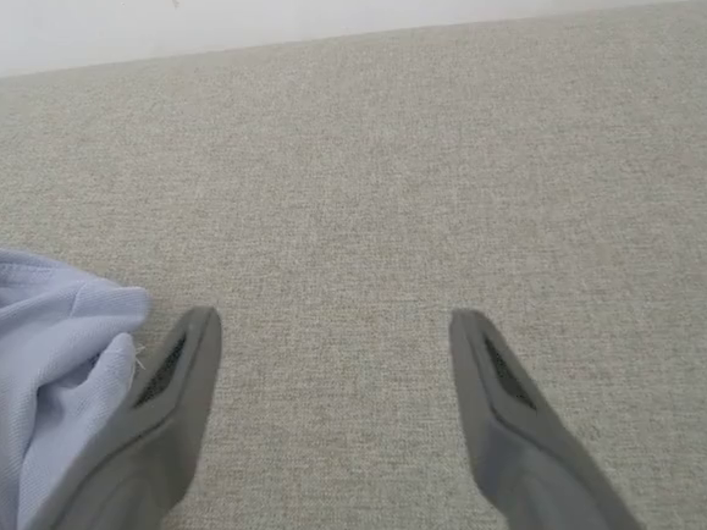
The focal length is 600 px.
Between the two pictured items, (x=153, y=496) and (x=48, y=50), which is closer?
(x=153, y=496)

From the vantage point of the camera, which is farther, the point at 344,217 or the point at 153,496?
the point at 344,217

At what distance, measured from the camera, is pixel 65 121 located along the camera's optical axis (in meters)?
0.375

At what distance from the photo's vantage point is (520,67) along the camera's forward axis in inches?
14.06

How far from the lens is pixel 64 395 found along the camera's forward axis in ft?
0.631

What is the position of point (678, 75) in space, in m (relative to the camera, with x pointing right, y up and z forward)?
(0.180, 0.105, 0.334)

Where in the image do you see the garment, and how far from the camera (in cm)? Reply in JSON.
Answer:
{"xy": [47, 338], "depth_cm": 20.5}

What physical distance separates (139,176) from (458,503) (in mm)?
227

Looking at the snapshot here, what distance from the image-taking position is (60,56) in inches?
23.65

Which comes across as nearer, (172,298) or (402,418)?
(402,418)

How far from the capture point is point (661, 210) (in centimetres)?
25.7

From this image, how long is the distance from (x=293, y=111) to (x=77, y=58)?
1.226 ft

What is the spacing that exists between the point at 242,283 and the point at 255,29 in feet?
1.281

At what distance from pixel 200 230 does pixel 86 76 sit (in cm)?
24.6

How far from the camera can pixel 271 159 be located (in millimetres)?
311

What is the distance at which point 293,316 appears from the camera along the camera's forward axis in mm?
238

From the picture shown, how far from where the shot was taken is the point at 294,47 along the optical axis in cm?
42.7

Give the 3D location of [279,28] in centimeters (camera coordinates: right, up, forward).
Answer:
(-7.1, 22.3, 56.2)
